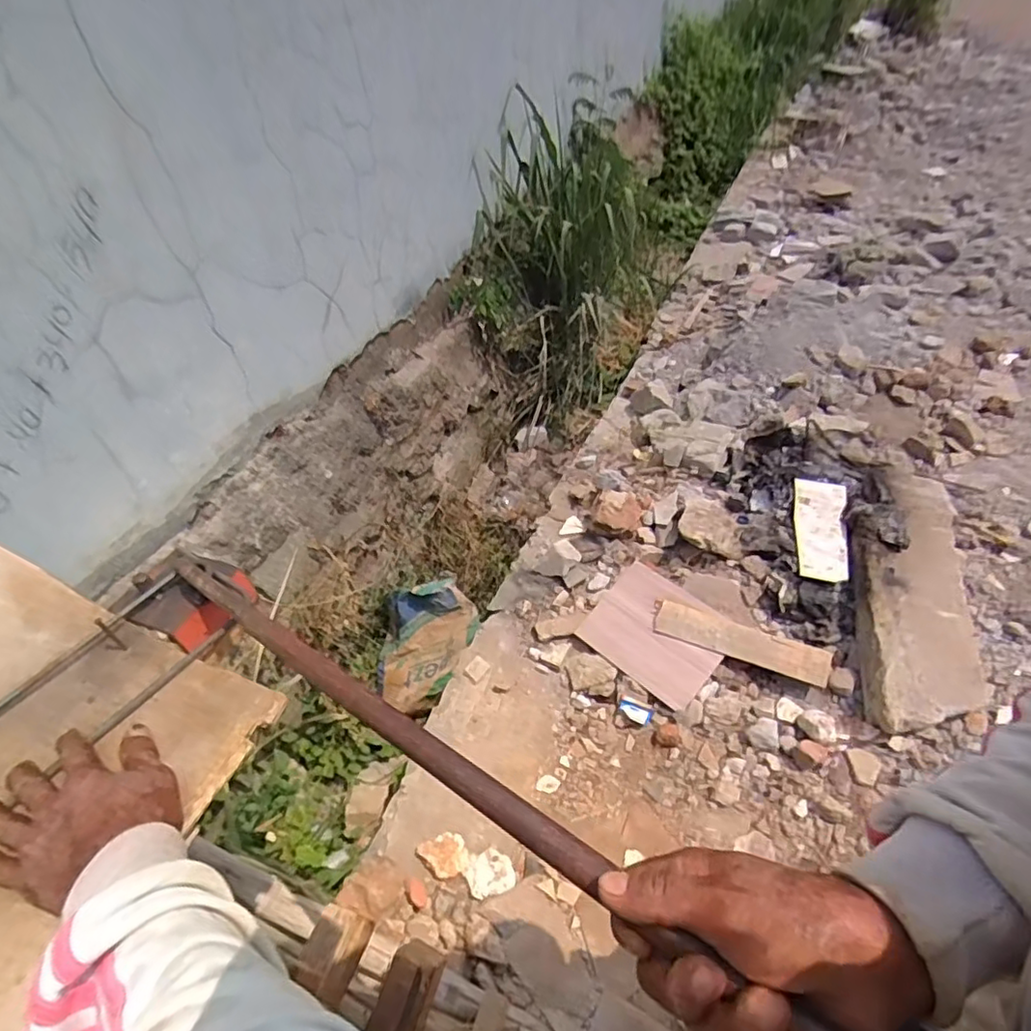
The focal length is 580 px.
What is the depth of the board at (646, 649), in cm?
158.0
